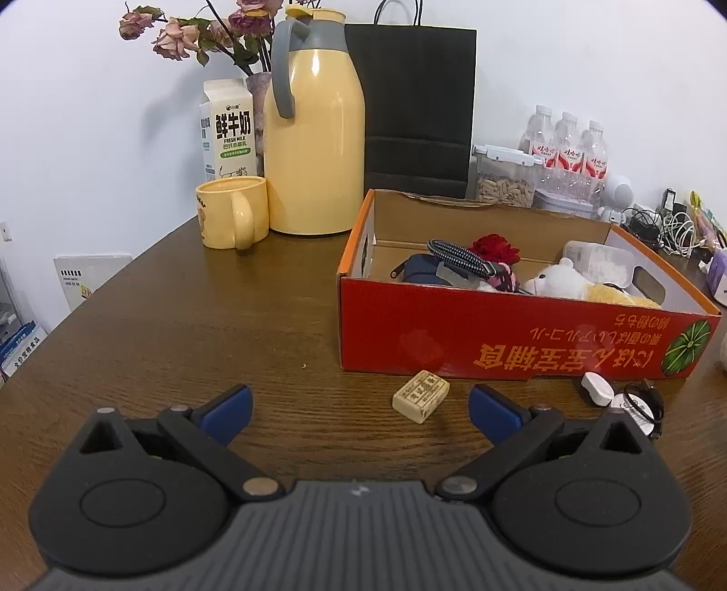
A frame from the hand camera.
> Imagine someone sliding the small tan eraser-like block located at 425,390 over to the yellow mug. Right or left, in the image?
Left
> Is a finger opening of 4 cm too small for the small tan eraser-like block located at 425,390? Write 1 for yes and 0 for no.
0
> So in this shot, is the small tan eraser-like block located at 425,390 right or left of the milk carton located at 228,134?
Right
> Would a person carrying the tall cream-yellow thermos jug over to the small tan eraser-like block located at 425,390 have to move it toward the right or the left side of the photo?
Right
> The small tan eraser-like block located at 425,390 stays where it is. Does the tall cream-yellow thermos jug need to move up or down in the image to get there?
Down
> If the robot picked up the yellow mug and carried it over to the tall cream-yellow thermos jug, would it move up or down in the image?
Up
